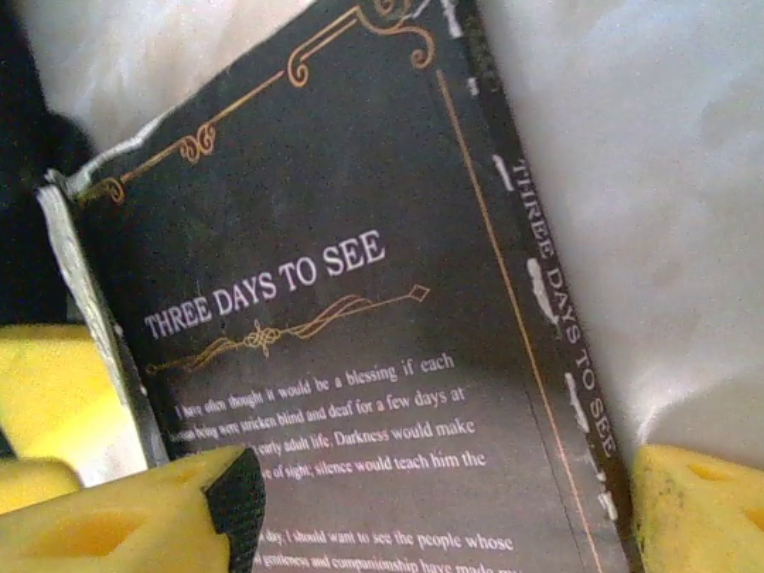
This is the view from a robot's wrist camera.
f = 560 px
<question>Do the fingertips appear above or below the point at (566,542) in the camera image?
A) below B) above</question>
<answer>B) above</answer>
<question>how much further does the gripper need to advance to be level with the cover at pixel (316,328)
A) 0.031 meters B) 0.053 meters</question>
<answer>A) 0.031 meters</answer>
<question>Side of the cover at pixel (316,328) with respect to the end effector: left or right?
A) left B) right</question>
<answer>A) left</answer>
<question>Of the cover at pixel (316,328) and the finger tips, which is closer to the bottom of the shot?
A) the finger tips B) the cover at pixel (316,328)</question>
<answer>A) the finger tips</answer>
